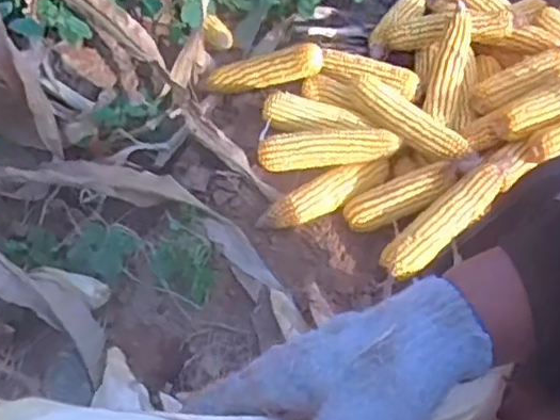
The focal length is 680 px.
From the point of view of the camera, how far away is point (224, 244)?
3.079ft

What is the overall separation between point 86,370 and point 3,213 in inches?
12.20

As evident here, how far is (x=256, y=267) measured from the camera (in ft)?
3.035

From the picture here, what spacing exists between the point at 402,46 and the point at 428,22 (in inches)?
2.23

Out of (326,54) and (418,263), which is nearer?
(418,263)

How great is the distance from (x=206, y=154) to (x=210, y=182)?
0.048m

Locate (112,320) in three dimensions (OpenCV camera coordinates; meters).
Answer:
(-0.210, 0.139, 0.890)

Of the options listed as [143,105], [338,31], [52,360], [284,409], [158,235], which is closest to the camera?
[284,409]

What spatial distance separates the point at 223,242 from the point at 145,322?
0.145 m

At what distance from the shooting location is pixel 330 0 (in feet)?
4.285

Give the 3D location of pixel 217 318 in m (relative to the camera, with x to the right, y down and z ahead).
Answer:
(-0.080, 0.139, 0.896)

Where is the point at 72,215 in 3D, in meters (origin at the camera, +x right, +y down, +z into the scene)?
(-0.291, 0.008, 0.994)

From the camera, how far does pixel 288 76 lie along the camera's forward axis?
3.565ft

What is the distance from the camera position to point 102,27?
1.115m

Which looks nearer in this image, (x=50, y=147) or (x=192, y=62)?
(x=50, y=147)

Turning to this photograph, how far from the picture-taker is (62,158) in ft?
3.373

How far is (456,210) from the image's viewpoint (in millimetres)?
890

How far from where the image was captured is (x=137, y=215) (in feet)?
3.163

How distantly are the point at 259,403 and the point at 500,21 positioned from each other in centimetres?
91.3

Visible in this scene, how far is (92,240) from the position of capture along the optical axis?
932 mm

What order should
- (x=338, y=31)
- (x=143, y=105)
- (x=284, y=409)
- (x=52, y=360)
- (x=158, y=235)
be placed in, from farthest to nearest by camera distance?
(x=338, y=31) → (x=143, y=105) → (x=158, y=235) → (x=52, y=360) → (x=284, y=409)

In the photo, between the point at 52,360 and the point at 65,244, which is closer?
the point at 52,360

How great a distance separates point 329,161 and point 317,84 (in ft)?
0.513
